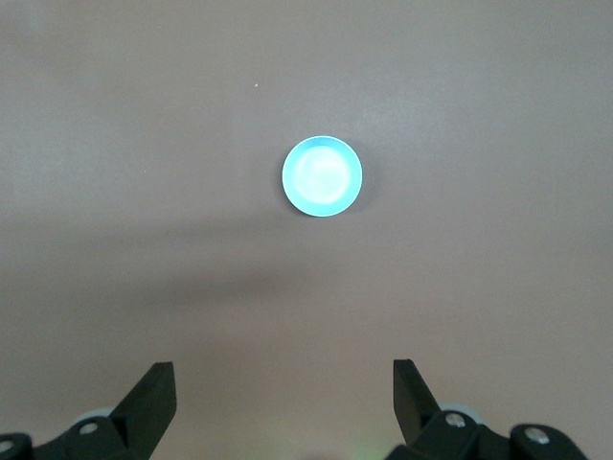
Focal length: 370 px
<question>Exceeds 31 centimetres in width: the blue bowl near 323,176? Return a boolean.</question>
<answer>False</answer>
